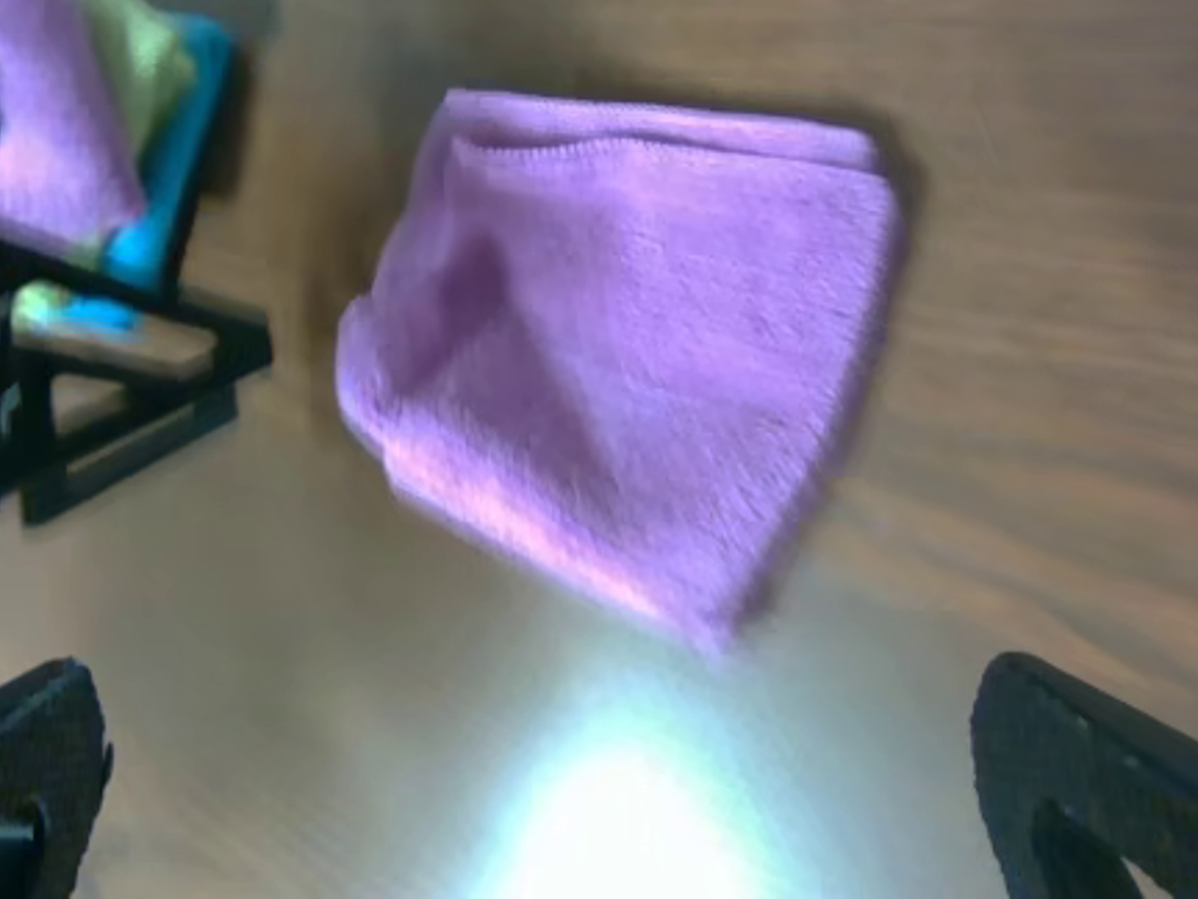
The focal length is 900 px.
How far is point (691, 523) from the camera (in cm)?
26.0
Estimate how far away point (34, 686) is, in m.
0.09
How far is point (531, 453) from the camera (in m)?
0.28
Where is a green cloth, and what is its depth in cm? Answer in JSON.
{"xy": [148, 65], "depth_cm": 38.9}
